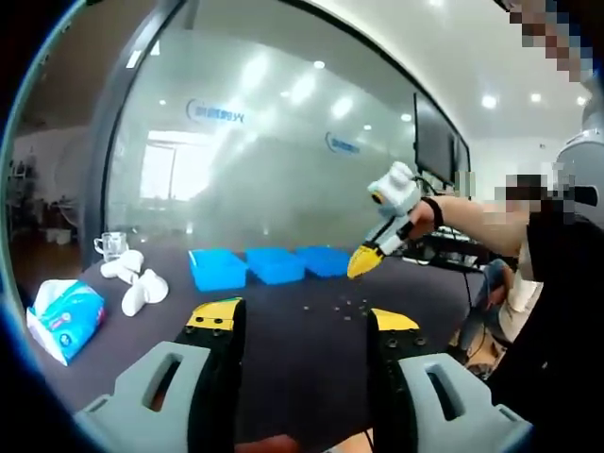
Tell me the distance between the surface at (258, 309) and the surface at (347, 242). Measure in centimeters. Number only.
79.4

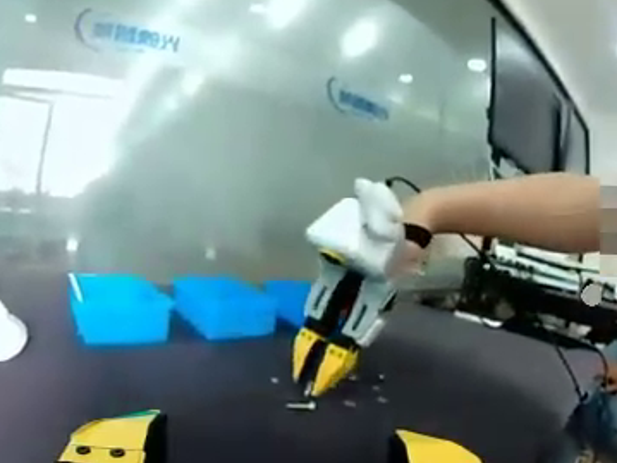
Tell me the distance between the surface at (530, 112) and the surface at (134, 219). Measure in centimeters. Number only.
111.6

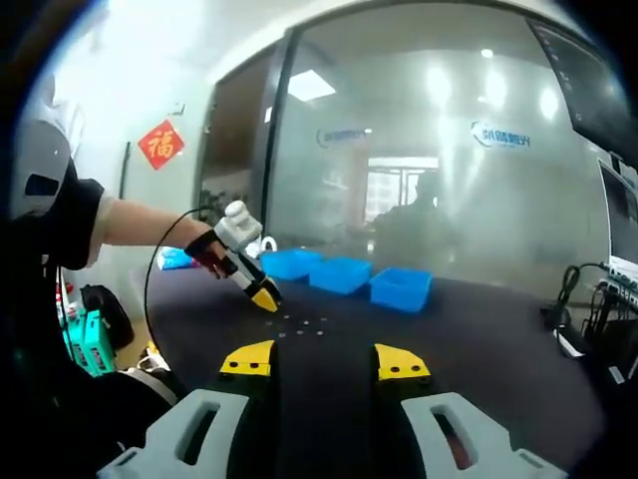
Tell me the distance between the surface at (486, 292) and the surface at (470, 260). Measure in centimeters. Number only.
14.6

